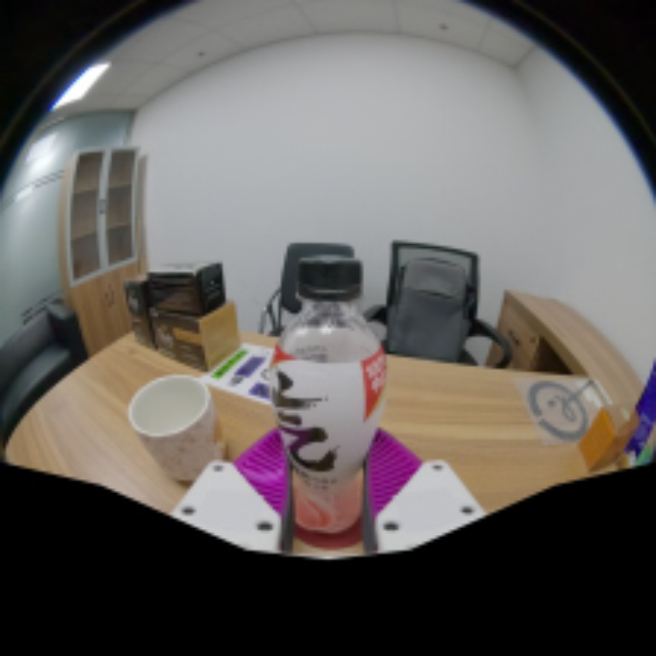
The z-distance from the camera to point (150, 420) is 21 cm.
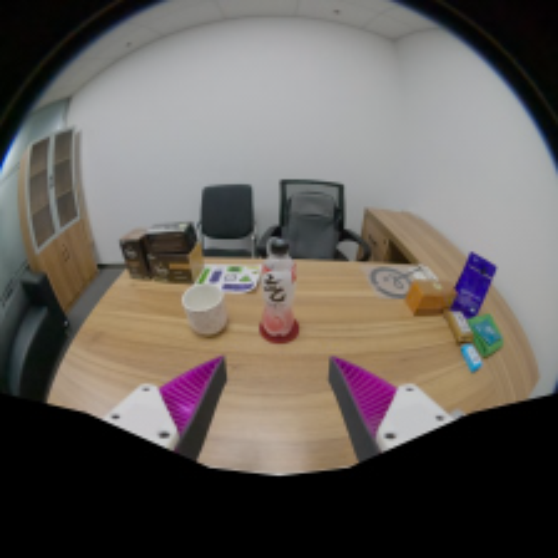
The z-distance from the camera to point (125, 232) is 178 cm.
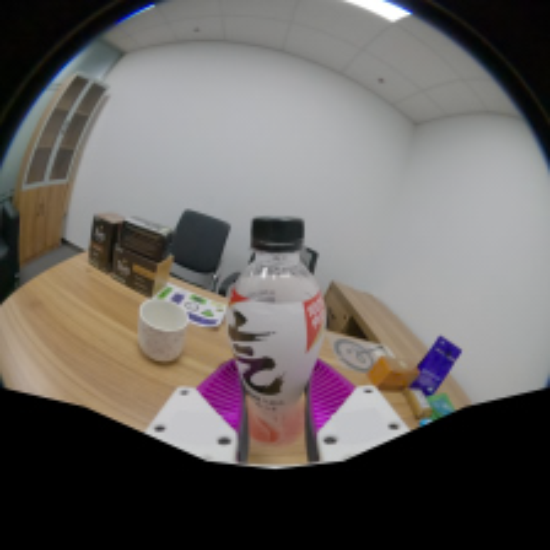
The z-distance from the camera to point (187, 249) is 137 cm.
